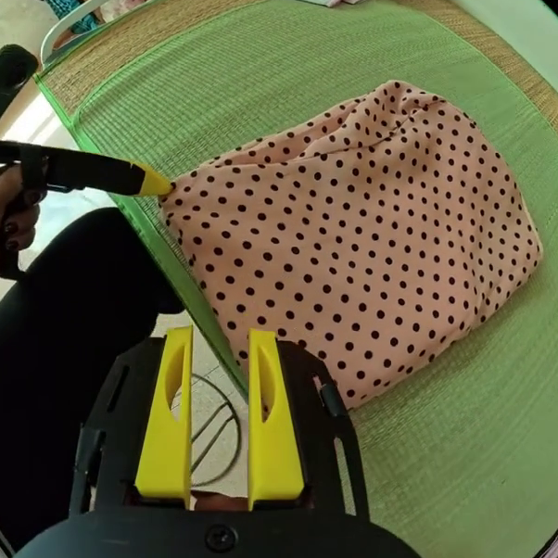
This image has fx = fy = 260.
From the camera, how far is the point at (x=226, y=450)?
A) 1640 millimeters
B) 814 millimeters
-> B
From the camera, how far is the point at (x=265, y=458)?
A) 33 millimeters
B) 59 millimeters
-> B
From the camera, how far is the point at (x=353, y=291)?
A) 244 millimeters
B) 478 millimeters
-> A
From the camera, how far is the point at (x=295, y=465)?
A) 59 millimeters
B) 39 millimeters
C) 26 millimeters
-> A
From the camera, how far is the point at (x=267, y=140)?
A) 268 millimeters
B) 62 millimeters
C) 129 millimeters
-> A
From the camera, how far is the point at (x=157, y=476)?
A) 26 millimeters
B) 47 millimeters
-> B
